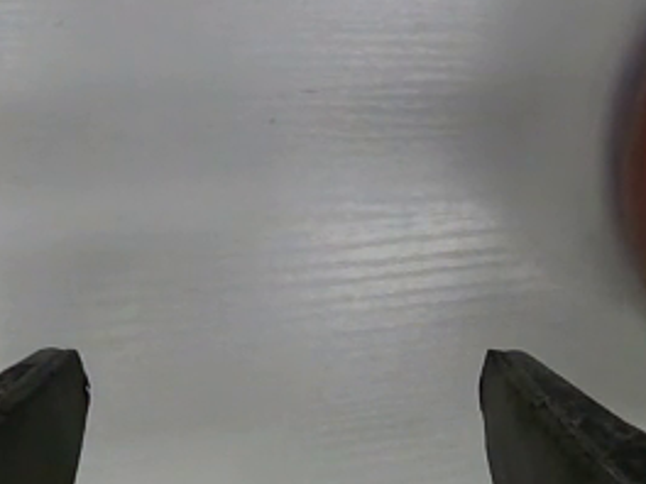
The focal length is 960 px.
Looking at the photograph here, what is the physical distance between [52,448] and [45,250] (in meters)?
0.102

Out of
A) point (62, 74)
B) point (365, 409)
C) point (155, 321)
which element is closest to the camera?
point (62, 74)

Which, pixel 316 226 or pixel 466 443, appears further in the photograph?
pixel 466 443

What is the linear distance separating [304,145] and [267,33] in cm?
2.8

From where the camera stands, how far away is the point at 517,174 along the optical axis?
248 millimetres

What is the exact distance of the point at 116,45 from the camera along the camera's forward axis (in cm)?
21.6

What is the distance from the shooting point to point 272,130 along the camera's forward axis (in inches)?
9.05

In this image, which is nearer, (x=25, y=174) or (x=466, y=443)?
(x=25, y=174)

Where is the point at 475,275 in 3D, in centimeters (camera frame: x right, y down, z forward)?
(4.0, 0.9, 25.4)

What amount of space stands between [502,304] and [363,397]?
4.5 cm

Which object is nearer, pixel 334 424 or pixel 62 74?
pixel 62 74

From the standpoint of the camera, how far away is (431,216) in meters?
0.246

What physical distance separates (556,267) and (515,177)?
29mm

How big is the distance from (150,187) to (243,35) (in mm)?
42

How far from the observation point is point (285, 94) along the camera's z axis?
228 mm

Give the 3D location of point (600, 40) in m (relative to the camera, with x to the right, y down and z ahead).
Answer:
(0.070, -0.051, 0.242)

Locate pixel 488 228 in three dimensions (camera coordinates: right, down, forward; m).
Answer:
(0.043, -0.003, 0.250)

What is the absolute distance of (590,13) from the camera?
24.0 centimetres

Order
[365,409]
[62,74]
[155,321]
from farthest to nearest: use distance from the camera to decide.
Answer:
1. [365,409]
2. [155,321]
3. [62,74]

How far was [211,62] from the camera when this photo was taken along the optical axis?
222 millimetres

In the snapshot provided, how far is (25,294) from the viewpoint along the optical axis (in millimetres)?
228

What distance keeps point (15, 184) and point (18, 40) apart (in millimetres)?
33

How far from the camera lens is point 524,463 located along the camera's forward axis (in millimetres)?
122
